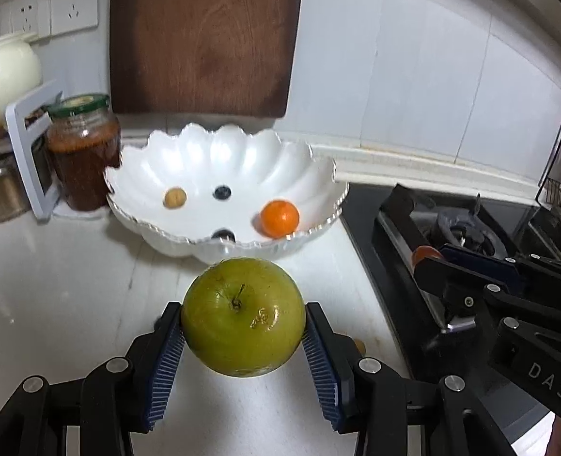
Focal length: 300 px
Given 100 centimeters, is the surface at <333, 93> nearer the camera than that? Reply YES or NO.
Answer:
YES
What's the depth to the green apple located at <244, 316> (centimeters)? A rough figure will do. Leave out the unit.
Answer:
10
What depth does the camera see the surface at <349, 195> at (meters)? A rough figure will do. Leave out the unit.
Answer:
0.46
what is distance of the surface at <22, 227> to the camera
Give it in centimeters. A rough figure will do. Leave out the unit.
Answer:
30
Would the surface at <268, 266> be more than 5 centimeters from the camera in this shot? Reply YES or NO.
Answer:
YES
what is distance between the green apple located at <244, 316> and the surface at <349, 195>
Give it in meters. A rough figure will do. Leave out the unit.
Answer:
0.39
